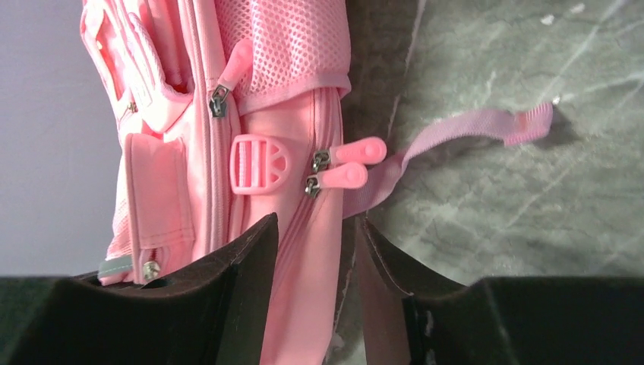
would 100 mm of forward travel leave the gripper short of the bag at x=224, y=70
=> No.
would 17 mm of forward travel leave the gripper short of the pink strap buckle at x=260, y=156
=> Yes.
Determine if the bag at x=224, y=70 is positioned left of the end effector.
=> Yes.
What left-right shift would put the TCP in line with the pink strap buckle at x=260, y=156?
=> It comes to 3 cm left.
